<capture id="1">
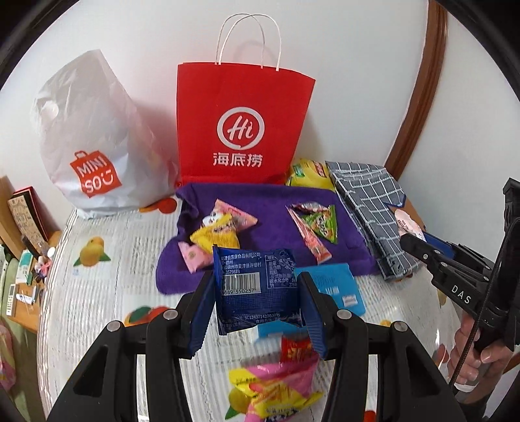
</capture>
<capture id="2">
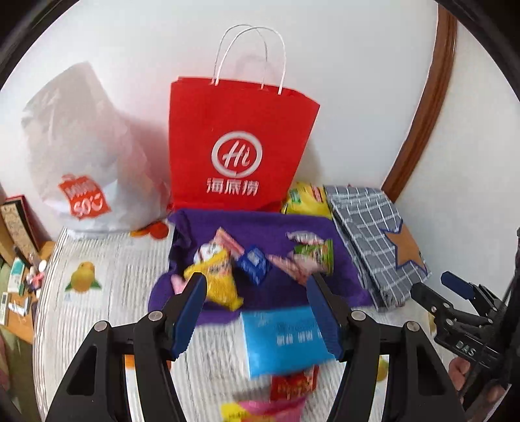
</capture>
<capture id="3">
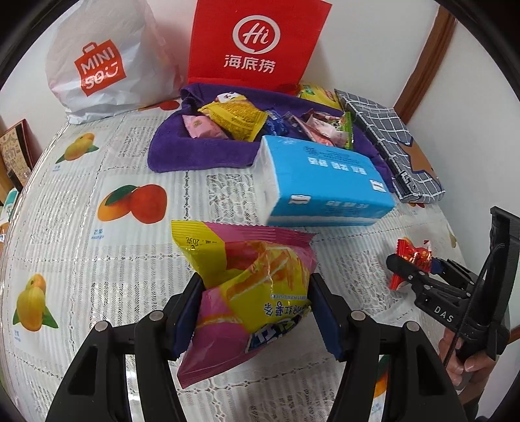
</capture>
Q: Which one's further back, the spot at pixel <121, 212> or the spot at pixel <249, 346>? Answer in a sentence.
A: When the spot at pixel <121, 212> and the spot at pixel <249, 346> are compared by camera distance, the farther is the spot at pixel <121, 212>.
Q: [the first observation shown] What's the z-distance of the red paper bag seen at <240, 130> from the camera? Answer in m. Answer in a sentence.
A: Along the camera's viewing axis, the red paper bag seen at <240, 130> is 0.32m out.
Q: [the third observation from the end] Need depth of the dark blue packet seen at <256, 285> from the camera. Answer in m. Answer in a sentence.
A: The distance from the camera to the dark blue packet seen at <256, 285> is 0.11m.
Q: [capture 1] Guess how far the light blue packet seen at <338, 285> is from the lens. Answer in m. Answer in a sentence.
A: Measured from the camera, the light blue packet seen at <338, 285> is 0.24m away.
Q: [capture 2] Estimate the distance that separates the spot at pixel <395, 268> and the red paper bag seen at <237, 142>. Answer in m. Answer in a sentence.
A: The straight-line distance between the spot at pixel <395, 268> and the red paper bag seen at <237, 142> is 0.45m.
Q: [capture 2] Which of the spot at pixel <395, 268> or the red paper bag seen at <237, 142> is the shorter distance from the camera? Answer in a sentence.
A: Between the spot at pixel <395, 268> and the red paper bag seen at <237, 142>, the one that comes first in depth is the red paper bag seen at <237, 142>.
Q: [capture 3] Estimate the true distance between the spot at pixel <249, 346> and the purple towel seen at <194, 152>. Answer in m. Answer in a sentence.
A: From the spot at pixel <249, 346> to the purple towel seen at <194, 152> it is 0.20m.
